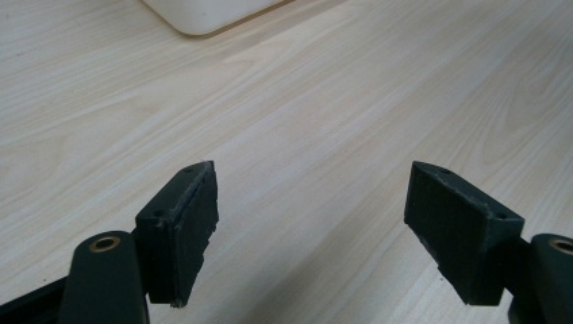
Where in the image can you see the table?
[325, 101]

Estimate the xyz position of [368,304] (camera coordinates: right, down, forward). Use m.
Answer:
(0.039, 0.068, 0.139)

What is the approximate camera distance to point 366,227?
16.0 centimetres

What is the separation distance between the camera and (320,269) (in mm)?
146

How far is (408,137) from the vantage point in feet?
0.645

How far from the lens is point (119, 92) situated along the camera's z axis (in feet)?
0.648

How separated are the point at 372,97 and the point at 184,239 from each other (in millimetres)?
180

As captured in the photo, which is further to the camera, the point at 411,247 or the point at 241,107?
the point at 241,107

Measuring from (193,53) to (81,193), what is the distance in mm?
127

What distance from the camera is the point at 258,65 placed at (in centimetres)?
22.3

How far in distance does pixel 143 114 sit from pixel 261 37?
114 mm

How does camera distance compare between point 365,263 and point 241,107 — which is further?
point 241,107

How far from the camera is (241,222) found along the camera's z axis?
0.156 m

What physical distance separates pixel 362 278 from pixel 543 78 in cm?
23.7

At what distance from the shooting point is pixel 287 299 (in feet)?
0.452

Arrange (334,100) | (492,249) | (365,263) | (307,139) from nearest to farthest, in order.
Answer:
1. (492,249)
2. (365,263)
3. (307,139)
4. (334,100)

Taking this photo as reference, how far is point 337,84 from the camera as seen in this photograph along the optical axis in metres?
0.218

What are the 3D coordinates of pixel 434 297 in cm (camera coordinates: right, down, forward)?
(7.3, 6.7, 14.3)
